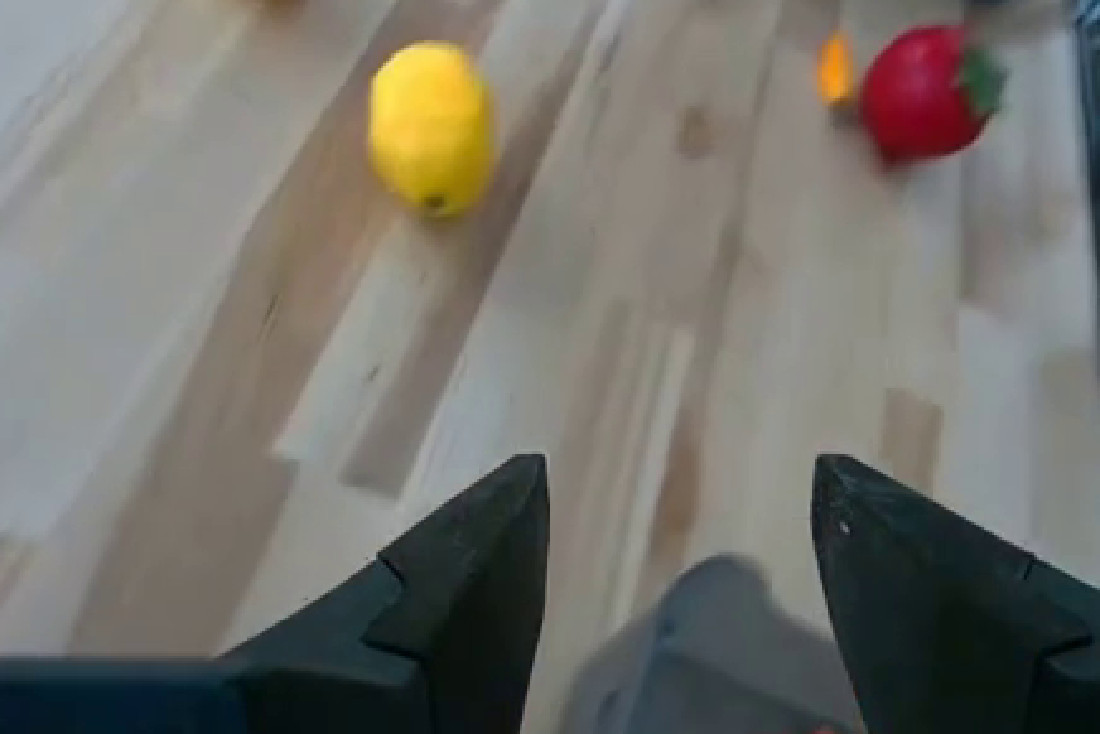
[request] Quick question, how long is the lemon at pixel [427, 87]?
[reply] 2.5 in
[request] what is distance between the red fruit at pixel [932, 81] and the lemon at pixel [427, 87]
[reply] 9.8 in
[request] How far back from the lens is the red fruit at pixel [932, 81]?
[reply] 15.7 in
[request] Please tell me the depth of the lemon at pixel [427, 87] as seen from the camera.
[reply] 11.5 in
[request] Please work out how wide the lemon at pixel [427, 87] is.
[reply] 1.7 in
